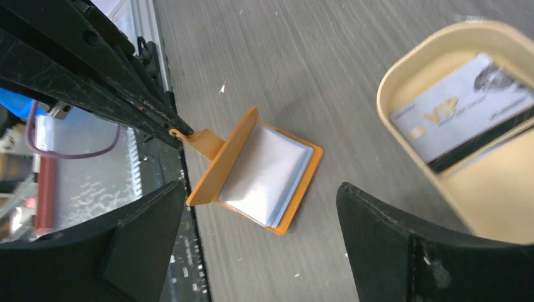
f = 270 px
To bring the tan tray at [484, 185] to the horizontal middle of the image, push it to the left.
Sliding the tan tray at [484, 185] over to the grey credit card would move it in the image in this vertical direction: up.
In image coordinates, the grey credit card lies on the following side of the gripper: right.
